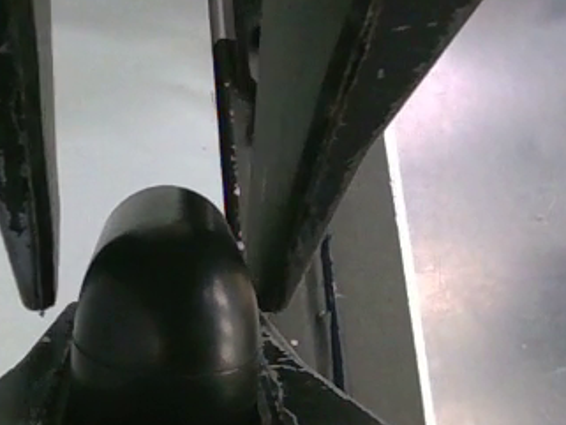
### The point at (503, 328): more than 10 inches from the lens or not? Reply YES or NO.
YES

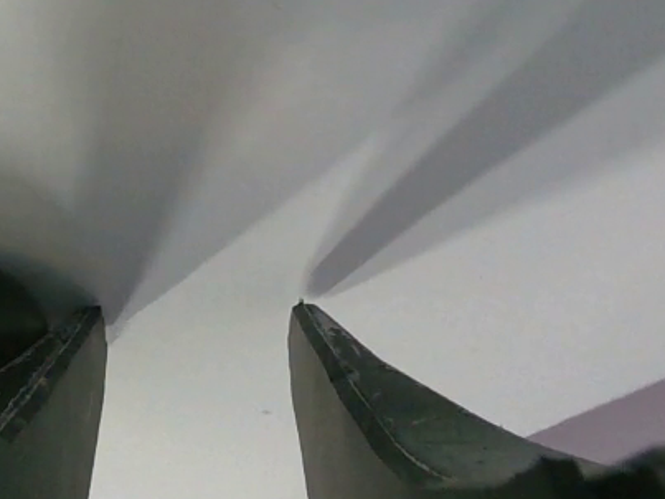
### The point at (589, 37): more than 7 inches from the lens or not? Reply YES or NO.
NO

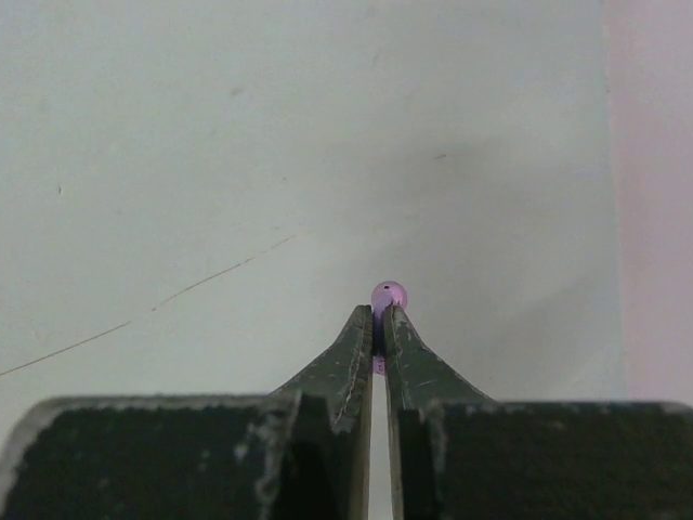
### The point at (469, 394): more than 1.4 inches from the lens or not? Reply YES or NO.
YES

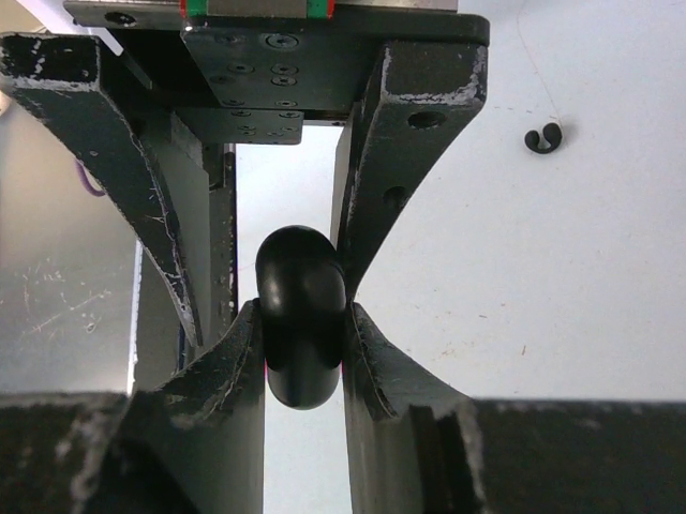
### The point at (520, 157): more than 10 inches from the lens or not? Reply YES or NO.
YES

